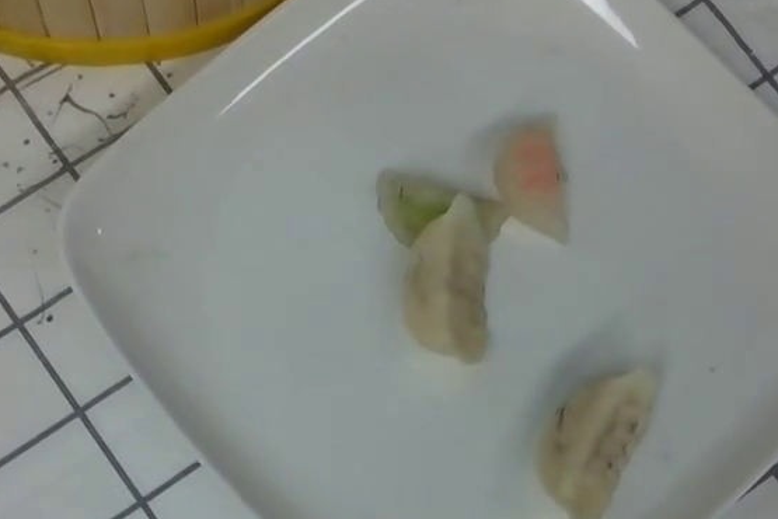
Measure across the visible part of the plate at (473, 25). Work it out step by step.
Actual size ≈ 23.5 cm
Opposite edges: (239, 494), (711, 55)
Size in the image = √((711 − 239)² + (494 − 55)²) = 645 px
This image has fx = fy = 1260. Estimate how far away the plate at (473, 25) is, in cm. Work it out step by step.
Distance = focal length × actual size / size in the image = 1260 × 23.5 / 645 = 45.9 cm
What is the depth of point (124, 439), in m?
0.442
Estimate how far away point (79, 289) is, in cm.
42.5
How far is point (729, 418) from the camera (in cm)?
44.7
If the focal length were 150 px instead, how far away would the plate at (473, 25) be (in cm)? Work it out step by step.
Distance = focal length × actual size / size in the image = 150 × 23.5 / 645 = 5.5 cm
